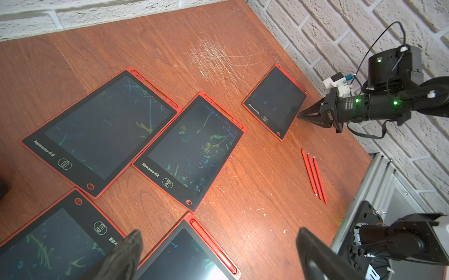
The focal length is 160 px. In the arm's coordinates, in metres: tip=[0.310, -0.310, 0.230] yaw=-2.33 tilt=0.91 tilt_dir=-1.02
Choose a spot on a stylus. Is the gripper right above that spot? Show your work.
Stylus: pixel (194, 223)
Where the gripper would land: (184, 220)
Gap right in the picture ≈ 0.017 m
Gap up in the picture ≈ -0.005 m
Picture right, in the arm's axes = (cos(yaw), sin(yaw)) = (cos(-2.33), sin(-2.33)) = (-0.688, -0.725)
Picture up, in the arm's axes = (-sin(yaw), cos(yaw)) = (0.725, -0.688)
Move = gap right · picture right + gap up · picture up = 0.017 · (-0.688, -0.725) + (-0.005) · (0.725, -0.688) = (-0.015, -0.009) m
Target = tip + move = (0.310, -0.310) + (-0.015, -0.009) = (0.295, -0.319) m
Length of the move = √((-0.015)² + (-0.009)²) = 0.017 m
Lined up (within 0.02 m)? 0.017 < 0.02, so yes
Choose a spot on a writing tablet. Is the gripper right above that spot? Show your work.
Writing tablet: pixel (89, 142)
Where the gripper would land: (184, 220)
Gap right in the picture ≈ -0.174 m
Gap up in the picture ≈ 0.119 m
Picture right, in the arm's axes = (cos(yaw), sin(yaw)) = (cos(-2.33), sin(-2.33)) = (-0.688, -0.725)
Picture up, in the arm's axes = (-sin(yaw), cos(yaw)) = (0.725, -0.688)
Move = gap right · picture right + gap up · picture up = -0.174 · (-0.688, -0.725) + 0.119 · (0.725, -0.688) = (0.206, 0.044) m
Target = tip + move = (0.310, -0.310) + (0.206, 0.044) = (0.516, -0.266) m
Length of the move = √(0.206² + 0.044²) = 0.211 m
Lined up (within 0.02 m)? 0.211 ≥ 0.02, so no
